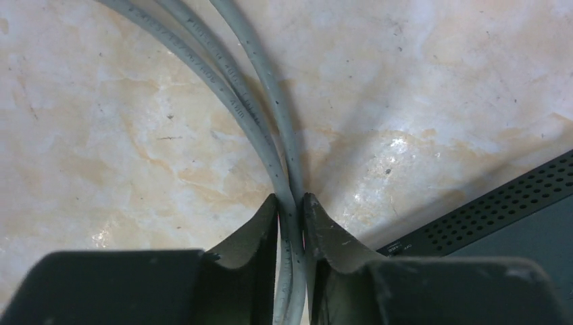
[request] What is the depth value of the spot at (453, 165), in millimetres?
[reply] 144 millimetres
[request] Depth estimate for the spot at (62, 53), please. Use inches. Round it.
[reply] 5 inches
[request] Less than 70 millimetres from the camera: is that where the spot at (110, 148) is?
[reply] no
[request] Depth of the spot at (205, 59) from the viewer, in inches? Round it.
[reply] 5 inches
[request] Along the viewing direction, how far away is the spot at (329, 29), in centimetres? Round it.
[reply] 13 centimetres
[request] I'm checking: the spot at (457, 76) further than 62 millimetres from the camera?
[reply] yes
